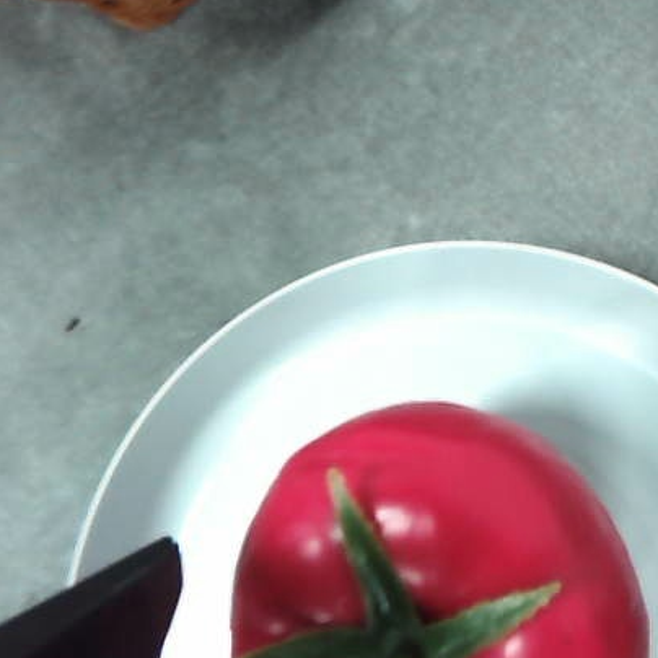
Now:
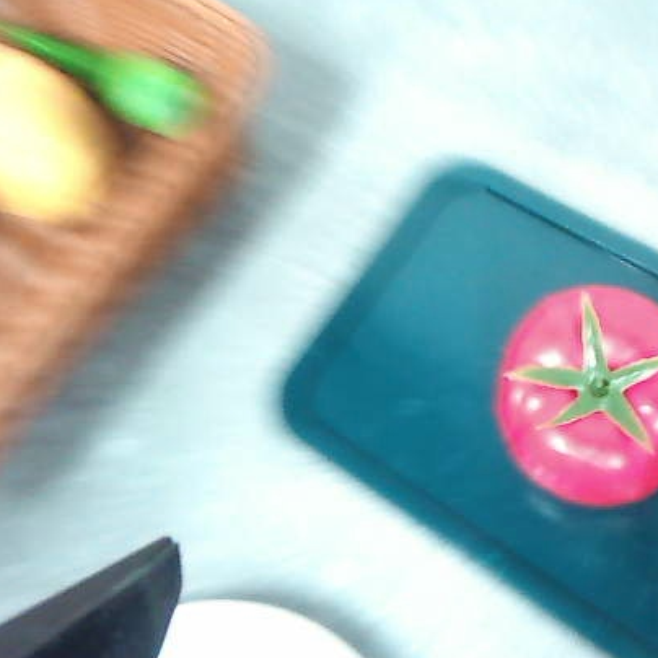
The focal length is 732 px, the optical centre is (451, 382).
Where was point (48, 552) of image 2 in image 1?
[275, 134]
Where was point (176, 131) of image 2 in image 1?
out of view
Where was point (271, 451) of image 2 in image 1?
out of view
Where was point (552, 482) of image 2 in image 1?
out of view
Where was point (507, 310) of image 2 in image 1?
out of view
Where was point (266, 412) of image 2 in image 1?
out of view
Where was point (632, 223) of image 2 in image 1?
out of view
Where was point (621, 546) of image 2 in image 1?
out of view
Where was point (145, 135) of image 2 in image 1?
out of view
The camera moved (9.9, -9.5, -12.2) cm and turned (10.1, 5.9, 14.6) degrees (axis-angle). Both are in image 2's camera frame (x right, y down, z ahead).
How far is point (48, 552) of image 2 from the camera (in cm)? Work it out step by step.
In image 1: (275, 134)
Lens distortion: small
With the camera's turn undone = (275, 134) rotated by (-10.1, -5.9, -14.6) degrees = (161, 325)
Disparity in y = 325 − 552 = -227 px
Pixels from centre = 325 − 382 = -57 px
Depth = (focal length × move down − pixels from centre × move ahead) ÷ disparity = (732 × (-9.5) − (-57) × (-12.2)) ÷ (-227) = (-6954 − 695.4) ÷ (-227) = -7649.4 ÷ (-227) = 33.7 cm
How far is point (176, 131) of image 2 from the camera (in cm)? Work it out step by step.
In image 1: out of view, so can't triangulate
Estimated depth ≈ 31.5 cm
